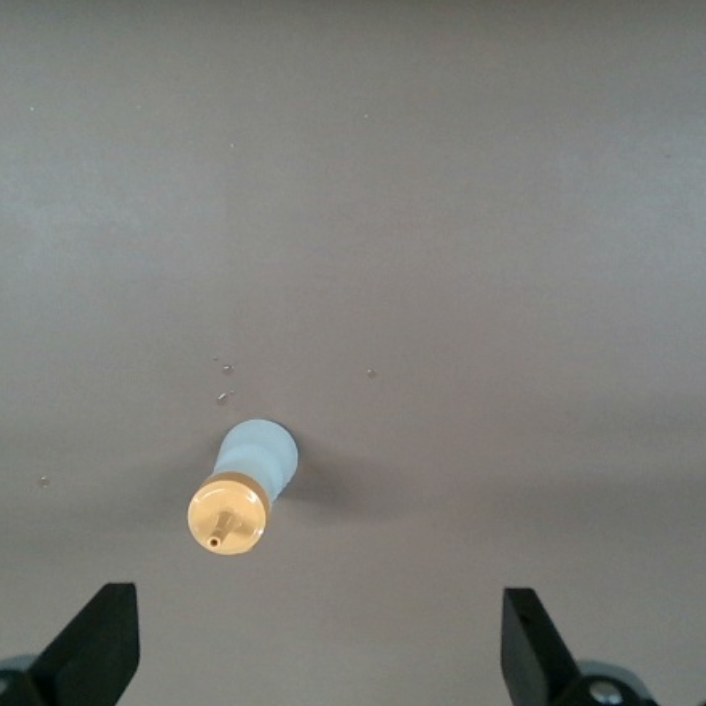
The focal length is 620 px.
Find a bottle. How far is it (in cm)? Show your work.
Location: (256, 463)
Edges: (214, 471), (273, 503)
Apparent size = sqrt((273 - 214)**2 + (503 - 471)**2) = 67 px
Real size ~ 4.7 cm
Distance = focal length * real size / apparent size = 620 * 4.7 / 67 = 43.5 cm
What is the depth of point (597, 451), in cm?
57.3
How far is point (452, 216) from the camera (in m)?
0.544
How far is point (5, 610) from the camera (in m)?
0.603
